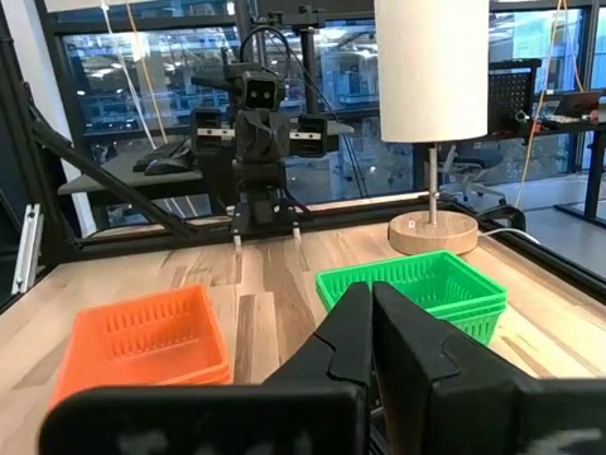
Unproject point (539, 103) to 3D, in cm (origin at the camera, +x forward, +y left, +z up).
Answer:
(231.3, -140.5, 73.9)

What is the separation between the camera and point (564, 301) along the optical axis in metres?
0.443

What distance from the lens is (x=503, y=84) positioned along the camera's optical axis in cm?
223.9

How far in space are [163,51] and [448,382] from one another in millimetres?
3599

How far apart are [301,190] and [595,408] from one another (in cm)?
357.4

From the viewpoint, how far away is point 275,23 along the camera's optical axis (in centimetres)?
126.6

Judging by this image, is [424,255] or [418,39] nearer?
[424,255]

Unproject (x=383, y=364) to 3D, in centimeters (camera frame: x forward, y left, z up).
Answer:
(8.7, -1.7, -3.0)

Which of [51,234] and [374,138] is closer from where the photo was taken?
[51,234]

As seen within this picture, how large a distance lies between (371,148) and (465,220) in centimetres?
305.8

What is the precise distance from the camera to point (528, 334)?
395mm

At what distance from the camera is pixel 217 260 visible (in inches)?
25.93

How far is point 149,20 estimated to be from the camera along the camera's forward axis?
308.2cm

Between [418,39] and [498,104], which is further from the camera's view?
[498,104]

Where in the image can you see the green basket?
(417, 290)

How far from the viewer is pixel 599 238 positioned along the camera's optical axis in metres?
2.585

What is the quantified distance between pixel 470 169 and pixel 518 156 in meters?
0.566

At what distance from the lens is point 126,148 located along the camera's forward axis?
135.05 inches
